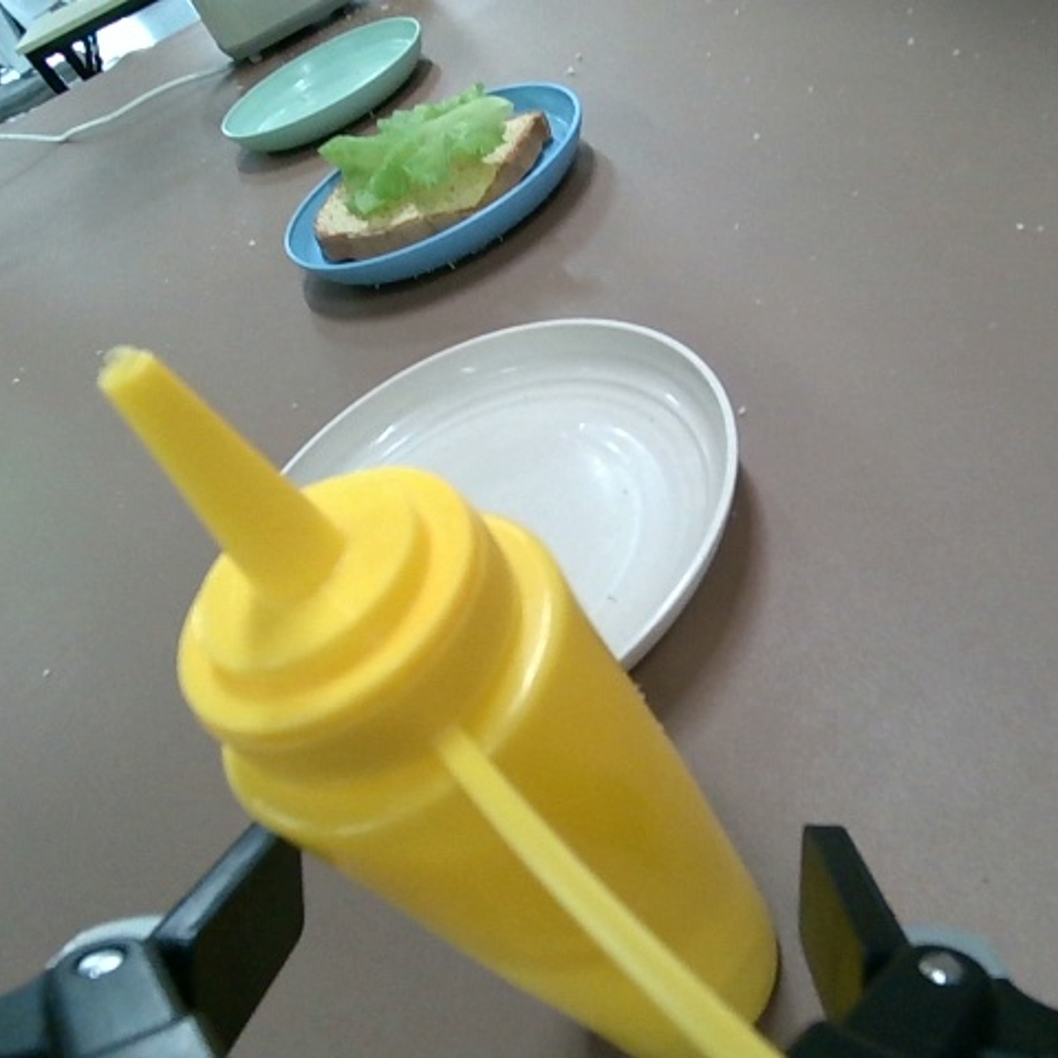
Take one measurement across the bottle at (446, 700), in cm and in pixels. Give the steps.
Actual size ≈ 4.4 cm
Edges: (339, 868), (545, 547)
Size in the image = sqrt((545 - 339)^2 + (868 - 547)^2) = 381 px
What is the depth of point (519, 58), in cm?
68.3
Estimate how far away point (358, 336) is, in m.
0.466
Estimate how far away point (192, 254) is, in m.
0.648
